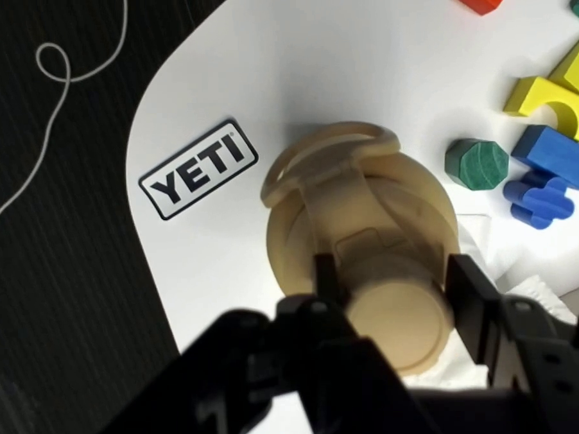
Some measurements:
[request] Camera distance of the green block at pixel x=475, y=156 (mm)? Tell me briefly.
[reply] From the lens, the green block at pixel x=475, y=156 is about 364 millimeters away.
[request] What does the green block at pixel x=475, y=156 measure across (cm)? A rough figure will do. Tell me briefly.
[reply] Measured across, the green block at pixel x=475, y=156 comes to 5 centimeters.
